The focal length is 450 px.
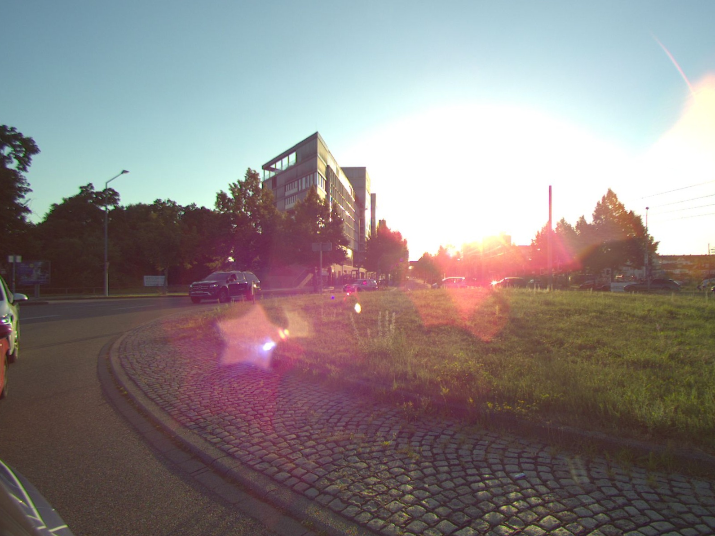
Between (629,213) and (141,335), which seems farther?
(629,213)

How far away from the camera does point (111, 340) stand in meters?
10.6

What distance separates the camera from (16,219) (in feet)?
136

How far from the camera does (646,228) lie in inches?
2179

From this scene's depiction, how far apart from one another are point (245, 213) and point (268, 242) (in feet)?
20.4

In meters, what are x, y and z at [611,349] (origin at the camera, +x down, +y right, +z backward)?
(1.21, 3.86, -6.63)

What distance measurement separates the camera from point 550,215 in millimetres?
35913

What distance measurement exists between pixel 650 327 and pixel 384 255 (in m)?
62.2

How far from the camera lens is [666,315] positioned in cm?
1085

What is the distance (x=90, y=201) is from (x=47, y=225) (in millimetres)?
13703

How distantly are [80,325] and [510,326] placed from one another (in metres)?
12.9

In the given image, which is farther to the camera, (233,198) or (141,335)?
(233,198)

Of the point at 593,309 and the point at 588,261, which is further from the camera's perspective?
the point at 588,261

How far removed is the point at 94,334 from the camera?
1206cm

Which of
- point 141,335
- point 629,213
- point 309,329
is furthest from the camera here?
point 629,213

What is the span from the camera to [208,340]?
959 cm

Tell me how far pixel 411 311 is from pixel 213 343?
609 cm

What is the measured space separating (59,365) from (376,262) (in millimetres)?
71553

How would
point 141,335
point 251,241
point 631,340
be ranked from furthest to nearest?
point 251,241 > point 141,335 > point 631,340

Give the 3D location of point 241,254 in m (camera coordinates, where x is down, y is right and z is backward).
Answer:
(-1.32, -11.84, -46.60)

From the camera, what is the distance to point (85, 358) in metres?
8.33

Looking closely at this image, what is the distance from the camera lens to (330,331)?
967cm

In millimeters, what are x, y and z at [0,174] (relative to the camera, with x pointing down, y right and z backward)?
(-8038, -31498, -41044)
